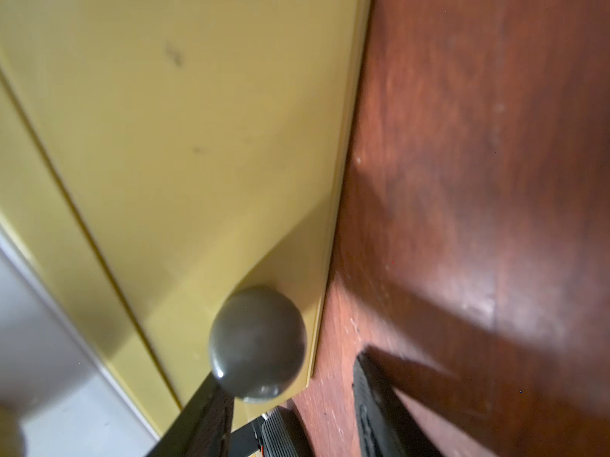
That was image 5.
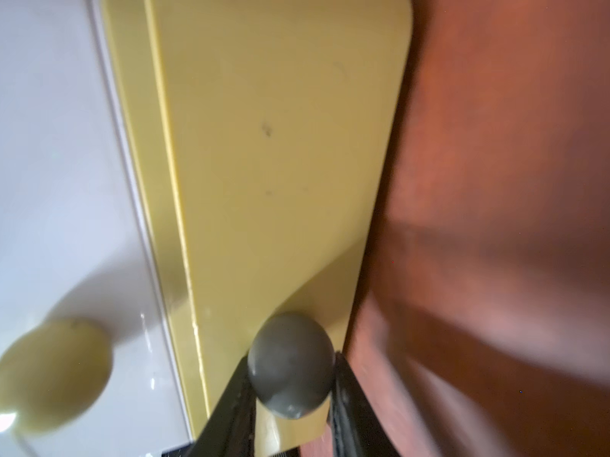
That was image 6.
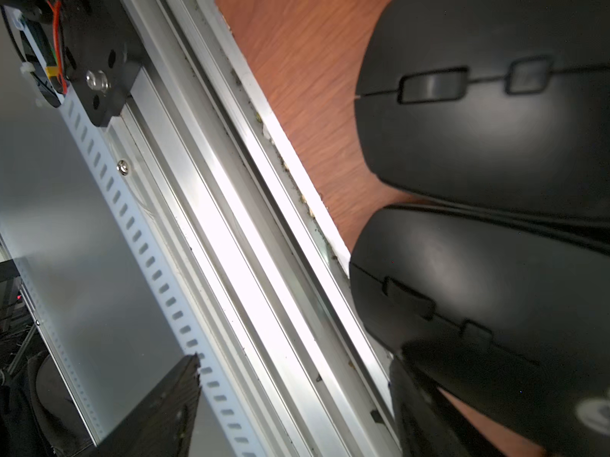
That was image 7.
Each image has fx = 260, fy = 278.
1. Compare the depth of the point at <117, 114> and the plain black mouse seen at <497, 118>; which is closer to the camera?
the plain black mouse seen at <497, 118>
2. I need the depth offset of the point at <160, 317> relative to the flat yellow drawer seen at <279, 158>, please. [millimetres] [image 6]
30 mm
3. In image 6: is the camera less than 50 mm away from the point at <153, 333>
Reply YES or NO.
NO
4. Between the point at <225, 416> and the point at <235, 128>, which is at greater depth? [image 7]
the point at <225, 416>
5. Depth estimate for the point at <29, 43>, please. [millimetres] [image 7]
178 mm
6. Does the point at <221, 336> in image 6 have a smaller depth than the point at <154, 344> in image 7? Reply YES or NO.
YES
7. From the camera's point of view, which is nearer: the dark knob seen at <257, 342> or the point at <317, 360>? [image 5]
the dark knob seen at <257, 342>
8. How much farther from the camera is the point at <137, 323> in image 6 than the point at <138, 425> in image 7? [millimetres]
26 mm
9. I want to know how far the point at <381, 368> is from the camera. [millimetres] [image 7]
124 mm
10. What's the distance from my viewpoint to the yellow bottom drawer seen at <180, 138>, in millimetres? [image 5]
49 mm
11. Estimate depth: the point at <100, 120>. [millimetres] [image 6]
58 mm
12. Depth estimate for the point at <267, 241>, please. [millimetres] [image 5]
71 mm
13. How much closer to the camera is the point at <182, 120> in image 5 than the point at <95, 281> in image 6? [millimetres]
29 mm
